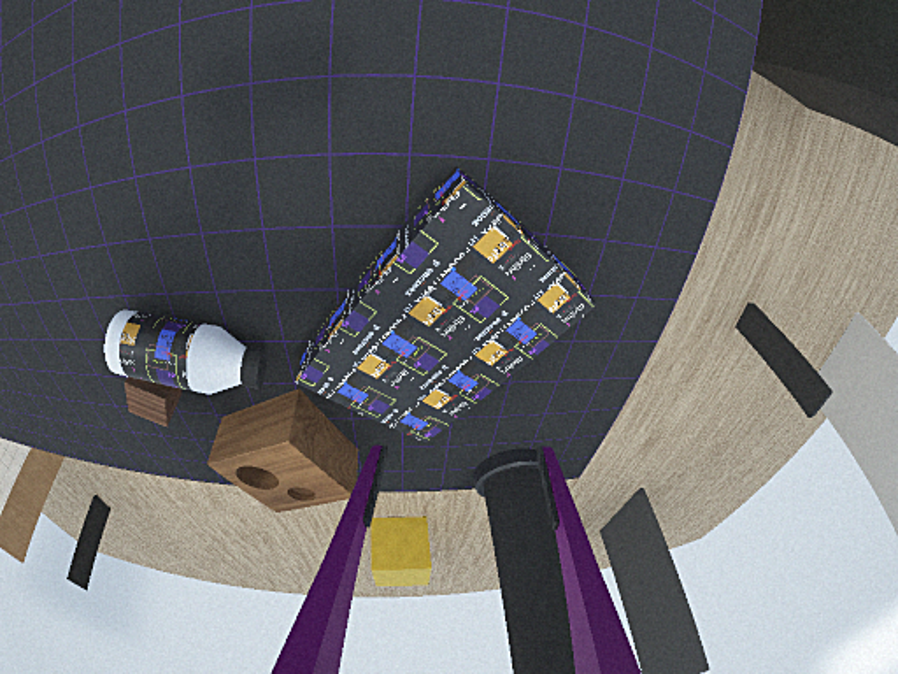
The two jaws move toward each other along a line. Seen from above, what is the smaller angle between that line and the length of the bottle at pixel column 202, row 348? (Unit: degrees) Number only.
17
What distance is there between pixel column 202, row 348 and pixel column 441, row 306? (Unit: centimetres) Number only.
16.6
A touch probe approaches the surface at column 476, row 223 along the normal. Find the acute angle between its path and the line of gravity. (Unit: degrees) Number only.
0
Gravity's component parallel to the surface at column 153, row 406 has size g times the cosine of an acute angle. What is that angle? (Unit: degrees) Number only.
89
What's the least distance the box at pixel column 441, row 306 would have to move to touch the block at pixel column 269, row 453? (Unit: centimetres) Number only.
4.5
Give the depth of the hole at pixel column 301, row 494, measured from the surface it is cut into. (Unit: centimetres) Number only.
0.8
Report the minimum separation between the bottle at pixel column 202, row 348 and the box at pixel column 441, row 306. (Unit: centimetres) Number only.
2.8
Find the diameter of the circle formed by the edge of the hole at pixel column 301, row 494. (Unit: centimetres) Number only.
2.8
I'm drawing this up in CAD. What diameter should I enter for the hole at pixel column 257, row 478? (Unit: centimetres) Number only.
4.1
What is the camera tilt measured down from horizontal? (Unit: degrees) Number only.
50
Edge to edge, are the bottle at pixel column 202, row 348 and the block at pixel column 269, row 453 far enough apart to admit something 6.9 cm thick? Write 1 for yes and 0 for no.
0
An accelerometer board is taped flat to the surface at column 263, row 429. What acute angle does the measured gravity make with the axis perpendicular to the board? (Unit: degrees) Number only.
90
